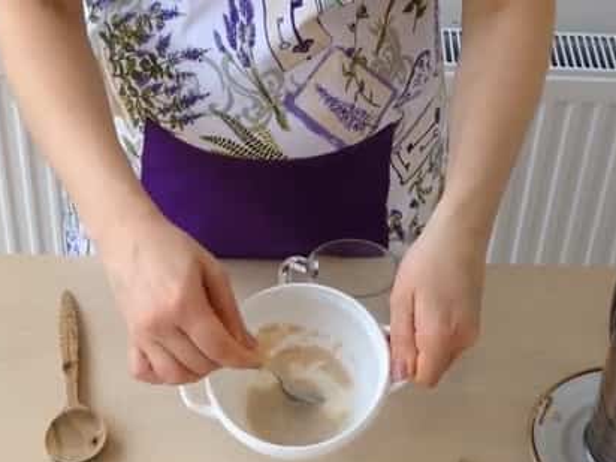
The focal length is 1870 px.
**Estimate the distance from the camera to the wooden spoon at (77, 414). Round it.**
1.5 m

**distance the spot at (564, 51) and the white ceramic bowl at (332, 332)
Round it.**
0.8 m

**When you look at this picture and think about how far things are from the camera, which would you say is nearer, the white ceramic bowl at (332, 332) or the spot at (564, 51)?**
the white ceramic bowl at (332, 332)

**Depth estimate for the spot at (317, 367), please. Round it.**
1.5 m

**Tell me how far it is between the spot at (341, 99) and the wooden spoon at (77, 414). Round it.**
0.4 m

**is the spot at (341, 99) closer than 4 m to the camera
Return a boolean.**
true

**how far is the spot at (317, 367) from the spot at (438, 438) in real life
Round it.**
0.1 m

